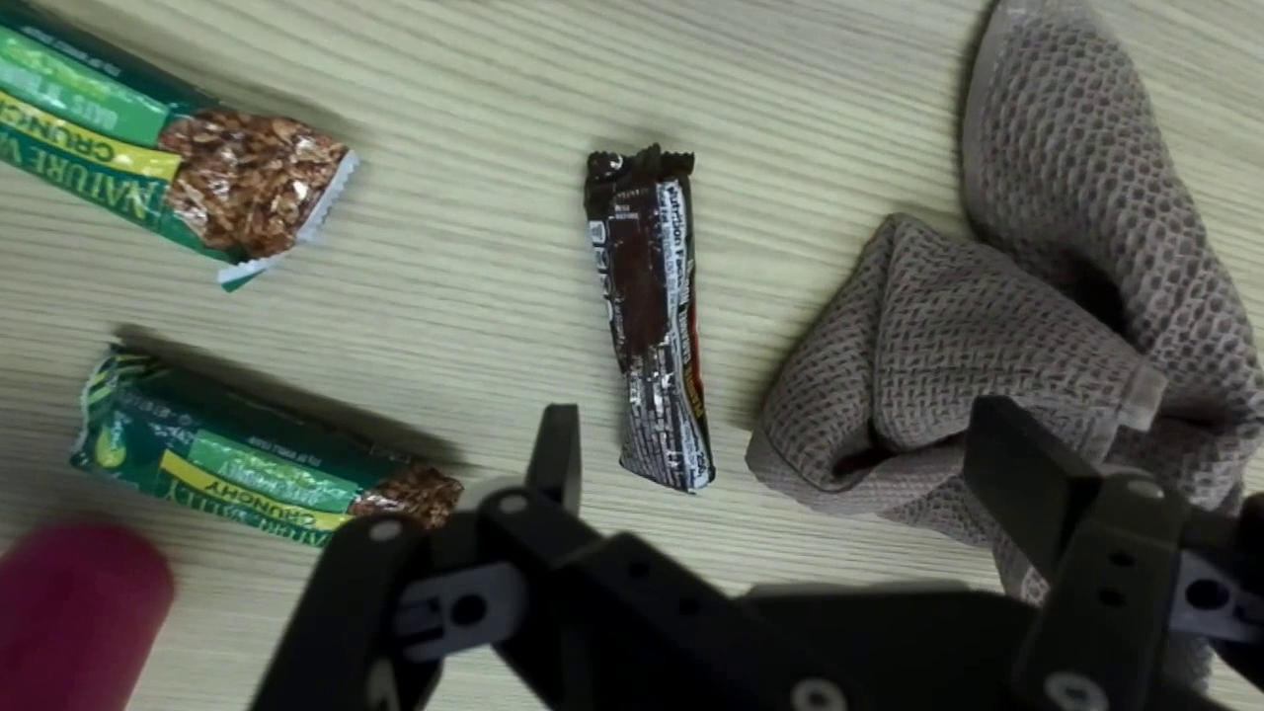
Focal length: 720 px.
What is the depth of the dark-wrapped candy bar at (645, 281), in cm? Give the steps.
Real size ≈ 11.8 cm
Edge pixels: (637, 152), (659, 484)
Apparent size = √((659 − 637)² + (484 − 152)²) = 333 px
Depth = focal length × real size / apparent size = 720 × 11.8 / 333 = 25.5 cm
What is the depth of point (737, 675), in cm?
7.1
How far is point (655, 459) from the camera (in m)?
0.259
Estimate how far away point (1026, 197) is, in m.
0.237
